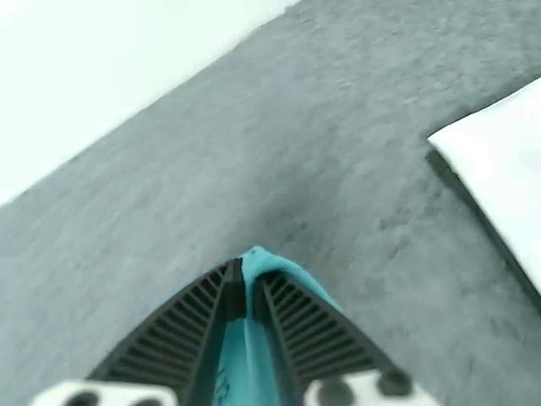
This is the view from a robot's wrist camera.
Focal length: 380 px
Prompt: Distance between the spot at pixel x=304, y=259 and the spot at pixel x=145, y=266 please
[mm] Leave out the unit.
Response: 136

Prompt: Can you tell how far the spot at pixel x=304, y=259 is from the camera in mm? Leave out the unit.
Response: 311

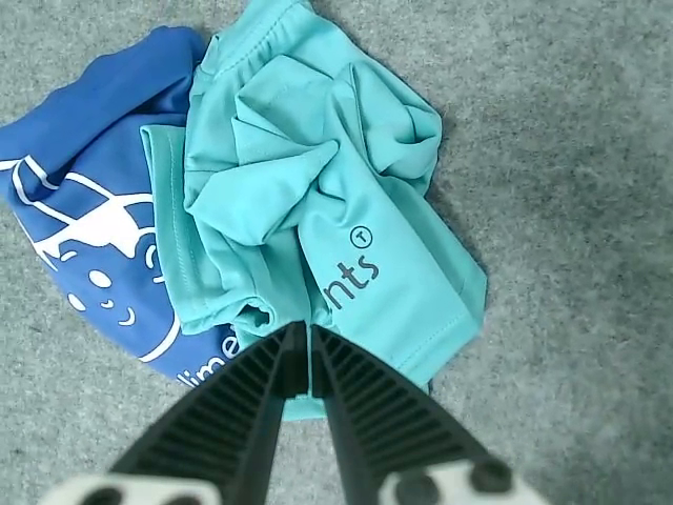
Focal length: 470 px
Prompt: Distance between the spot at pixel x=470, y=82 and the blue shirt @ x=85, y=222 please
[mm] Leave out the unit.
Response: 210

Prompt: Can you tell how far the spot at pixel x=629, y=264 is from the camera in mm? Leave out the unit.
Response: 248

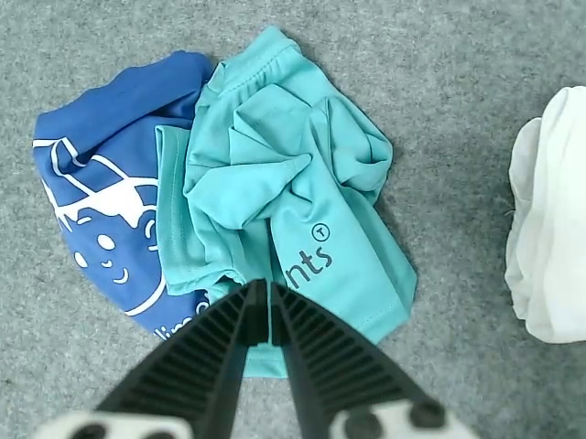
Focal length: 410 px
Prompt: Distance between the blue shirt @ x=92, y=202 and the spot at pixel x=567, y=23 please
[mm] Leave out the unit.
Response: 329

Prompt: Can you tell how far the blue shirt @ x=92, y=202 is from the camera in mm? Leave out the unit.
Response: 247

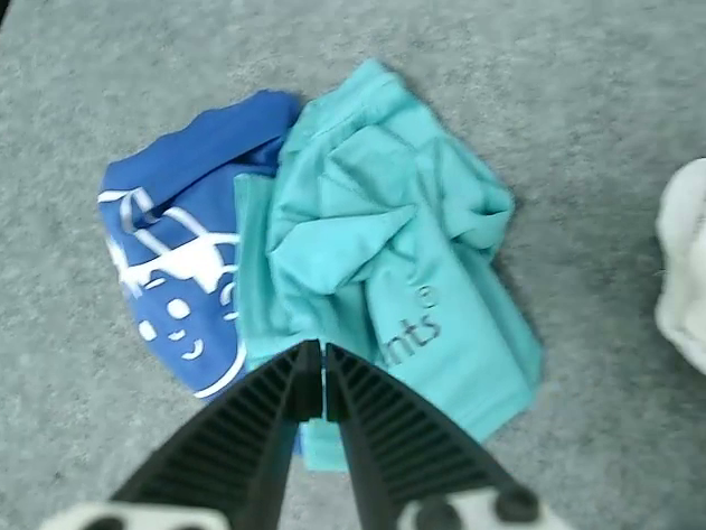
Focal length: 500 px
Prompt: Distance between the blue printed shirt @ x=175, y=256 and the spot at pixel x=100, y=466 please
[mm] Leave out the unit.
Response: 161

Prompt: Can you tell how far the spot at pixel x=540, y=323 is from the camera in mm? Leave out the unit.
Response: 285

